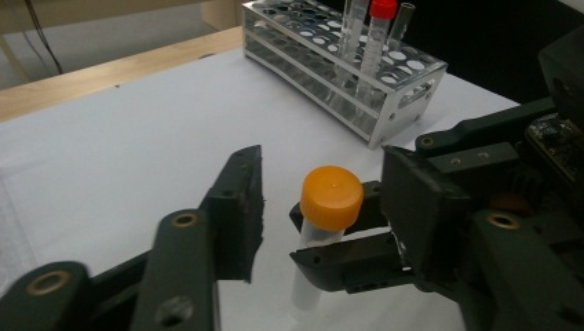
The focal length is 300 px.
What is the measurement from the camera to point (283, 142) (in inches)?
12.44

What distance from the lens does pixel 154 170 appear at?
0.273 m

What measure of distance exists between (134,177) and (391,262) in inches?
9.24

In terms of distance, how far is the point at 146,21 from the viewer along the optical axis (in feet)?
6.771

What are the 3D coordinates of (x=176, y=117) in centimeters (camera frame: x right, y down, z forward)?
(-12.6, -5.2, 32.7)

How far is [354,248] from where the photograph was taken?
0.120 meters

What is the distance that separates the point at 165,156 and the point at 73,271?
0.796 ft

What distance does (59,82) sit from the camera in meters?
0.387

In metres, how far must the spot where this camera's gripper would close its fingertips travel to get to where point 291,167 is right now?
0.182

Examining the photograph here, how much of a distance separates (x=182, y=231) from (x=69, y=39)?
2.299 m

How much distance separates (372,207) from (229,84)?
29.3cm

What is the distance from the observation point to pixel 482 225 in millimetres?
64

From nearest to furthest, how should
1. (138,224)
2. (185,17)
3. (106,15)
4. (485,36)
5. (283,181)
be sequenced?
(138,224)
(283,181)
(485,36)
(106,15)
(185,17)

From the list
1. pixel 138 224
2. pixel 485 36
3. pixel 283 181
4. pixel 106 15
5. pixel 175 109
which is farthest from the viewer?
pixel 106 15

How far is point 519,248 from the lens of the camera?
0.187ft

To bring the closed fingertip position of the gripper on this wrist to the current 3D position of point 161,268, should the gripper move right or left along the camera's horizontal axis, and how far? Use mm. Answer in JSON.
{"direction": "left", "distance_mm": 35}

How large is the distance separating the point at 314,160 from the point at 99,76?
324mm

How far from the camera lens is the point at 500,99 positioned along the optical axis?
0.418 m

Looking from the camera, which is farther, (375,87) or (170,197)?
(375,87)

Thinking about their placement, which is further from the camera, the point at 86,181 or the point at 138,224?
the point at 86,181

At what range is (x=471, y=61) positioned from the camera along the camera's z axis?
69.0 cm

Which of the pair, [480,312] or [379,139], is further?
[379,139]

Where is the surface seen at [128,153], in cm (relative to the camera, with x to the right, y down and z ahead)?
(-15.5, -1.1, 28.4)

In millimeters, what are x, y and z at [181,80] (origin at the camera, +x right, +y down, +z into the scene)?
(-140, -108, 379)

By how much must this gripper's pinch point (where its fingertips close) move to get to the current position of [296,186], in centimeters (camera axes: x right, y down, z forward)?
(-0.5, 1.8, 16.5)

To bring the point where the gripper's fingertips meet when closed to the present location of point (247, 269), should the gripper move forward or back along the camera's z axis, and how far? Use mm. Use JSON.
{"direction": "back", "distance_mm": 30}

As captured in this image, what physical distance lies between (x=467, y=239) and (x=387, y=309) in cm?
16.4
